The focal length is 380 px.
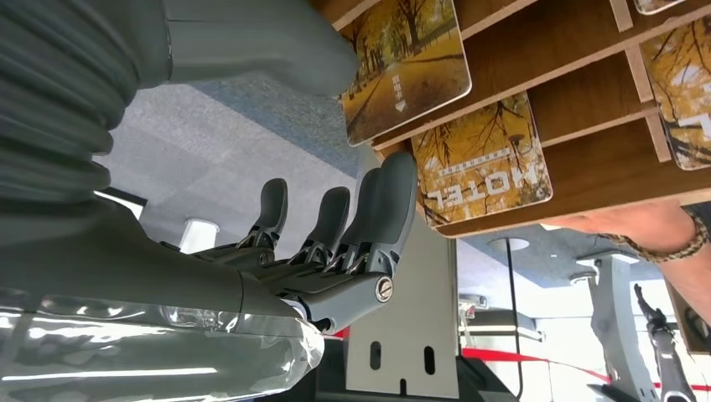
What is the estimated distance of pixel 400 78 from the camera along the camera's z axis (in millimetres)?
129

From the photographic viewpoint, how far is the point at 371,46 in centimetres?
13.8

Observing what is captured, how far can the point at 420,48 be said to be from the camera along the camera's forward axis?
124mm

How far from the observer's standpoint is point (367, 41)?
0.457ft

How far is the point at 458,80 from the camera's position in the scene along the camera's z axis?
0.373 ft

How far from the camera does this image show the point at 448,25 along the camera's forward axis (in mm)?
117

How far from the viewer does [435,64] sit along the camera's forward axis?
0.392 feet

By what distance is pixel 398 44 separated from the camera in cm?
13.0
